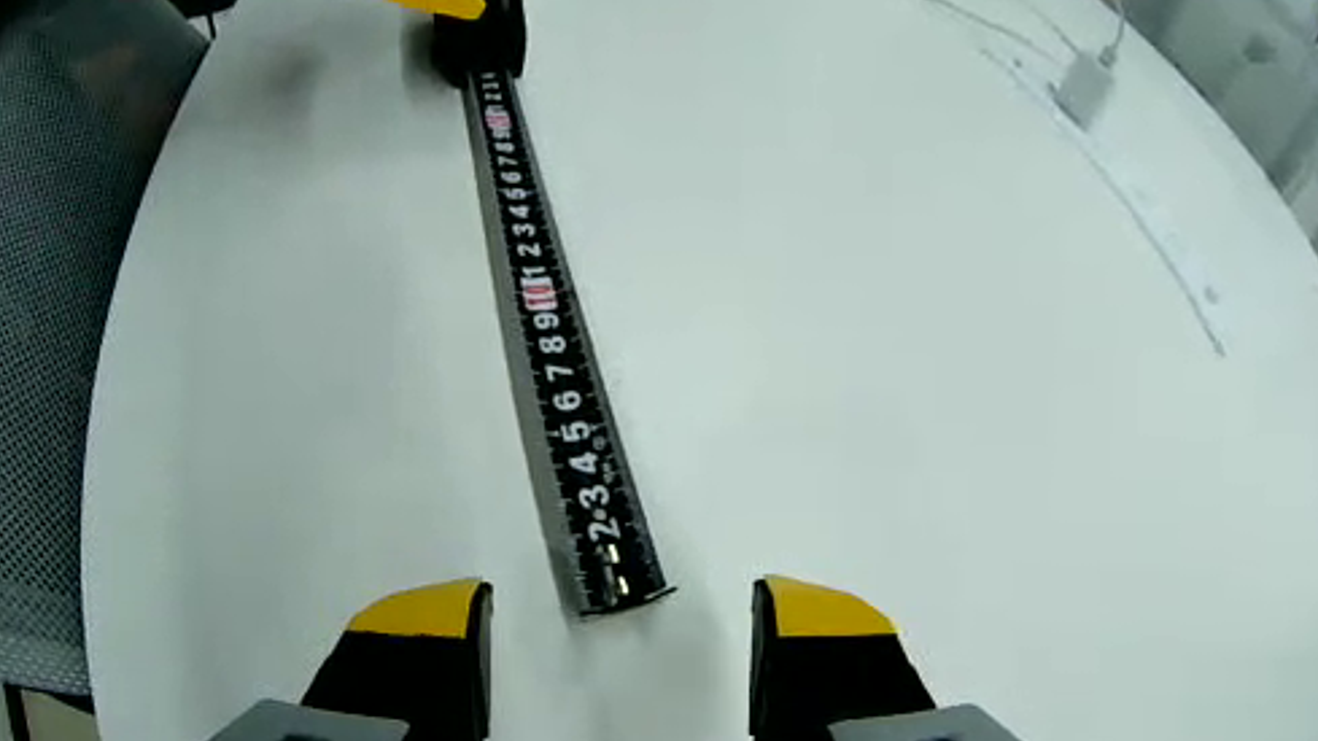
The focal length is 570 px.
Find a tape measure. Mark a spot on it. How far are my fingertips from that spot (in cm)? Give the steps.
Where the fingertips would meet: pixel (639, 559), depth ≈ 12.5 cm
Tape measure: pixel (588, 497), depth ≈ 15.0 cm
Forward = object depth - fingertip depth = 15.0 - 12.5 = 2.5 cm
Right of the fingertips ≈ -1.3 cm
Down from the fingertips ≈ -0.7 cm
Total distance = sqrt(forward^2 + right^2 + down^2) = sqrt(2.5^2 + (-1.3)^2 + (-0.7)^2) = 2.9 cm
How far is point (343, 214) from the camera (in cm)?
21.3
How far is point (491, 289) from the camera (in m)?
0.20
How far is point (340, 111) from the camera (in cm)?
24.7
